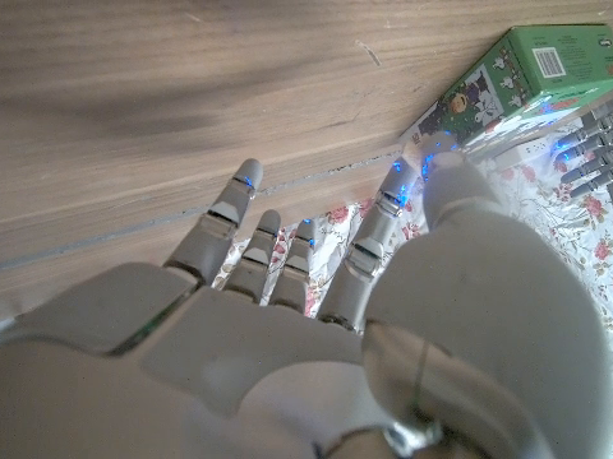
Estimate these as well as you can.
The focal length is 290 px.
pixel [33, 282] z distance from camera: 35.4 centimeters
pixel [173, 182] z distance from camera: 24.6 centimeters
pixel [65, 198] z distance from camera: 21.2 centimeters
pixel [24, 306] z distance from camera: 44.3 centimeters
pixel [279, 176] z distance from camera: 32.3 centimeters
